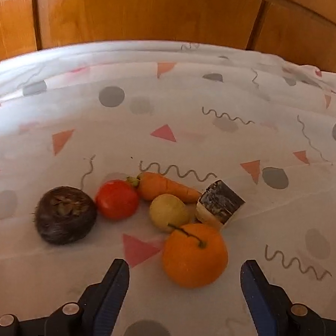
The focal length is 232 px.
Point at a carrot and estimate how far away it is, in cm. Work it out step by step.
Position in the image: (168, 187)
Opposite edges: (132, 185), (193, 189)
Span in the image = √((193 - 132)² + (189 - 185)²) = 61 px
Real span ≈ 4.7 cm
Depth = focal length · real span / span in the image = 232 · 4.7 / 61 = 17.9 cm
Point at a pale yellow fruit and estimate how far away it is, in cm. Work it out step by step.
Position in the image: (168, 212)
Opposite edges: (151, 220), (185, 204)
Span in the image = √((185 - 151)² + (220 - 204)²) = 38 px
Real span ≈ 2.7 cm
Depth = focal length · real span / span in the image = 232 · 2.7 / 38 = 16.5 cm
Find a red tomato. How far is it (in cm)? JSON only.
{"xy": [116, 199], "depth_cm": 15.3}
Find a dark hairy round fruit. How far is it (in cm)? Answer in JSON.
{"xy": [66, 215], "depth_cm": 13.6}
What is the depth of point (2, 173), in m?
0.16
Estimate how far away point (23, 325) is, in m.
0.06
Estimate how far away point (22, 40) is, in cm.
23.5
